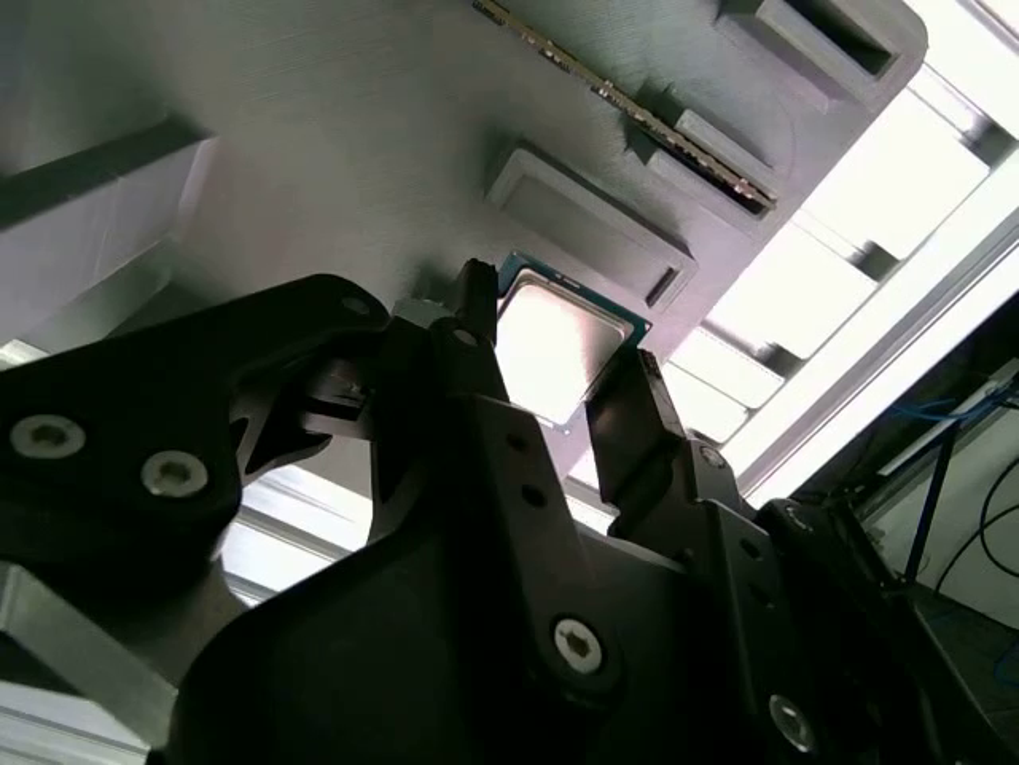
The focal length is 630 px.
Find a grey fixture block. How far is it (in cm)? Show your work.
Position in the image: (602, 238)
Endpoints: (497, 177), (677, 295)
Apparent size = √((677 - 497)² + (295 - 177)²) = 215 px
True size ≈ 5.8 cm
Distance = focal length × true size / apparent size = 630 × 5.8 / 215 = 17.0 cm
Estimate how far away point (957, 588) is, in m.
1.288
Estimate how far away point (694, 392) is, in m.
0.211
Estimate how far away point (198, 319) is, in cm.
9.0
